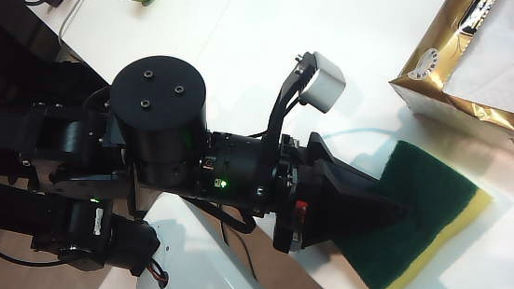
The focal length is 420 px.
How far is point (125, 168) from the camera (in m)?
0.306
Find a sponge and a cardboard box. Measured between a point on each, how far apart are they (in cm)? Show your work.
Sponge: pixel (388, 254), depth ≈ 30.5 cm
Cardboard box: pixel (440, 59), depth ≈ 28.4 cm
Gap across the image ≈ 13.8 cm
Depth gap = 30.5 − 28.4 = 2.1 cm
Total distance = √(gap across the image² + depth gap²) = √(13.8² + 2.1²) = 14.0 cm
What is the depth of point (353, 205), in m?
0.301
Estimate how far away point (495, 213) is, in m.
0.289
